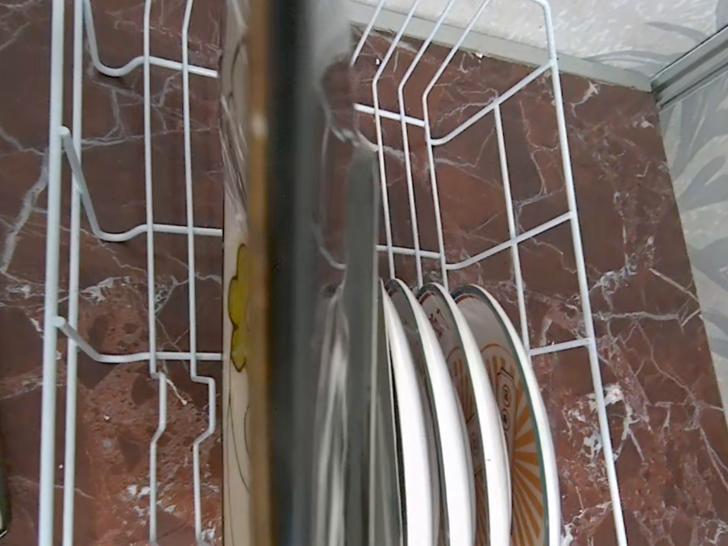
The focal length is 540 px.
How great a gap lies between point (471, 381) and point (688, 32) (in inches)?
25.21

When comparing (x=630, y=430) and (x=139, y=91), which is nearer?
(x=139, y=91)

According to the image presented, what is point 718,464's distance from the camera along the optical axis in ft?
1.932

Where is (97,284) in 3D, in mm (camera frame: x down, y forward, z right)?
(8, 338, -170)

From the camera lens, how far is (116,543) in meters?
0.298

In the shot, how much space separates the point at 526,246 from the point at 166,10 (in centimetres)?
35.8

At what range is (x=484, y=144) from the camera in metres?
0.549

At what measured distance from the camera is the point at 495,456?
0.224 m

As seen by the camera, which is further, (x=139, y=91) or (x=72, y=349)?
(x=139, y=91)

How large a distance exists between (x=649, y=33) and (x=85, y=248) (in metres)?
0.657

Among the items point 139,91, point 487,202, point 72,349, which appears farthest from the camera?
point 487,202

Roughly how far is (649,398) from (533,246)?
19.5 cm

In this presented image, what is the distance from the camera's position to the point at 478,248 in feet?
1.663

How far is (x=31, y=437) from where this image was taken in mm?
295

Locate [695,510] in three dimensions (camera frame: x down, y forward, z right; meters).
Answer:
(0.231, 0.552, 0.340)

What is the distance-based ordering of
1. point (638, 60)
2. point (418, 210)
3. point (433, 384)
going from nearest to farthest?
point (433, 384) → point (418, 210) → point (638, 60)

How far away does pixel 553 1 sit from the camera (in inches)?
24.01

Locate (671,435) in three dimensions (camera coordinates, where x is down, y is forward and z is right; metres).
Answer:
(0.161, 0.564, 0.317)

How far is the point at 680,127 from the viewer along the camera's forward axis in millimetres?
763

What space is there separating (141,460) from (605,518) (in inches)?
16.25

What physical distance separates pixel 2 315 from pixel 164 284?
0.096m

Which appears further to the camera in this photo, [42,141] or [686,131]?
[686,131]

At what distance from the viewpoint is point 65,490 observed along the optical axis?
28.5 centimetres
